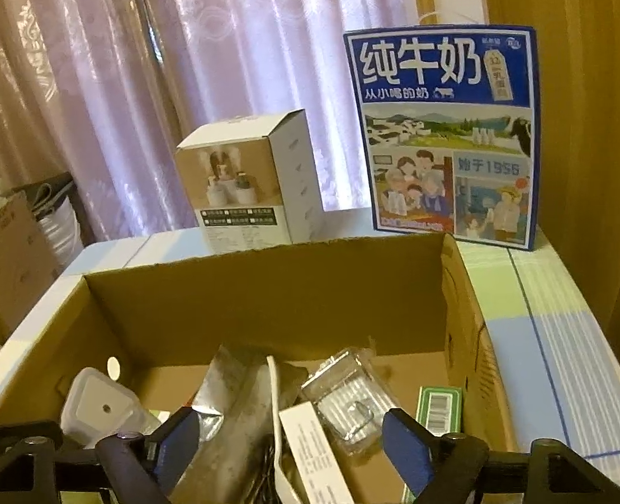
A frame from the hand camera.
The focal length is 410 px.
Question: So is the spot at (x=536, y=121) further from the camera than 20 centimeters, would you say?
[A] Yes
[B] No
Answer: [A]

Question: Find the depth of the spot at (x=444, y=130).
[A] 26 centimeters
[B] 8 centimeters
[C] 47 centimeters
[D] 14 centimeters
Answer: [C]

Question: What's the z-distance of the spot at (x=25, y=182) from the camera?
[A] 48 centimeters
[B] 296 centimeters
[C] 87 centimeters
[D] 161 centimeters
Answer: [D]

Question: How much distance separates the camera from the spot at (x=388, y=330)?
[A] 36 centimeters
[B] 78 centimeters
[C] 17 centimeters
[D] 169 centimeters
Answer: [A]

